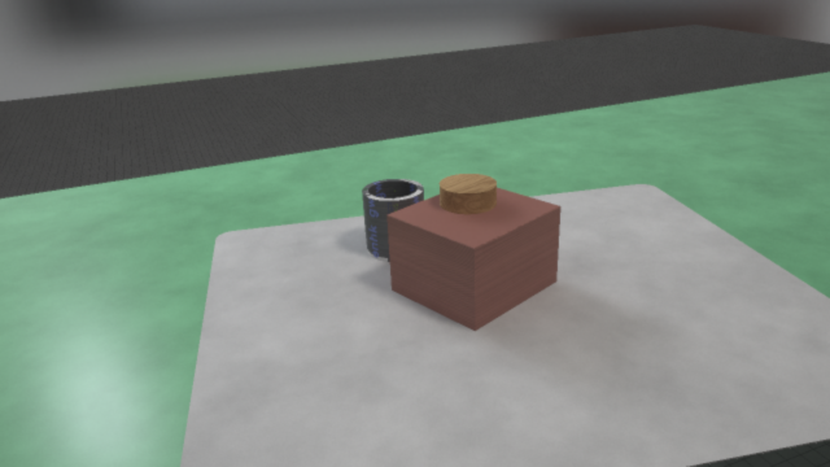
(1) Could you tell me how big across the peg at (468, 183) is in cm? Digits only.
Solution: 4.0
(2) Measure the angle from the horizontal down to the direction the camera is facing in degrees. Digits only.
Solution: 24
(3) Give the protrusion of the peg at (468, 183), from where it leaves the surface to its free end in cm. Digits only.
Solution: 1.5
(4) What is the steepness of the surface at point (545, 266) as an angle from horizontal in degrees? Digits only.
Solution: 90
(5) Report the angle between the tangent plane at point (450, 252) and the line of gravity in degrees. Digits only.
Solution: 0
